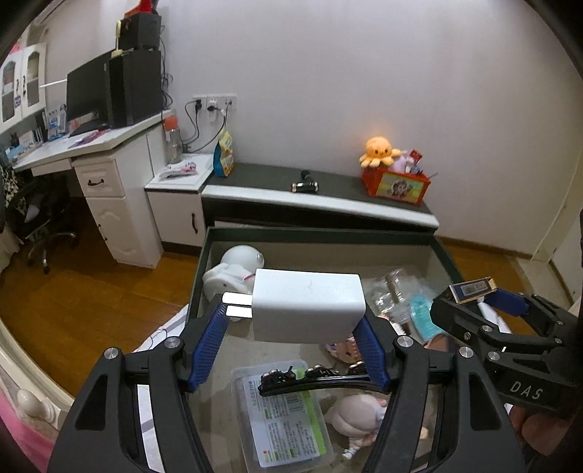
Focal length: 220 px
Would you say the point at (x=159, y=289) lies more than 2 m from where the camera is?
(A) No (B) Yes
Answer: (A) No
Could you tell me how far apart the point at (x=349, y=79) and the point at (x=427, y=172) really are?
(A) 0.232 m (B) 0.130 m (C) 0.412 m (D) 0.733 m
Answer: (D) 0.733 m
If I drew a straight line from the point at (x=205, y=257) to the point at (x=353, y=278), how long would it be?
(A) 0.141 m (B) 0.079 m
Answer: (A) 0.141 m
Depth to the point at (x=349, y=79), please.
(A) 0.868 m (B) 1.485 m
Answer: (A) 0.868 m
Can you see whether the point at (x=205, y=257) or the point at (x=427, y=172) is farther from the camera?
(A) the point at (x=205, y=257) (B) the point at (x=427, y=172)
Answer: (B) the point at (x=427, y=172)
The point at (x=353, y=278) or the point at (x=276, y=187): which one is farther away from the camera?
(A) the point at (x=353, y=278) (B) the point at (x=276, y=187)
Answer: (B) the point at (x=276, y=187)
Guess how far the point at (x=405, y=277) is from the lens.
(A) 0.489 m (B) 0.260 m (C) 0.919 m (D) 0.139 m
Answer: (B) 0.260 m
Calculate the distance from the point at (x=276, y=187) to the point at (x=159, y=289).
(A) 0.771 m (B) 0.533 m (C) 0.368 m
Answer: (A) 0.771 m
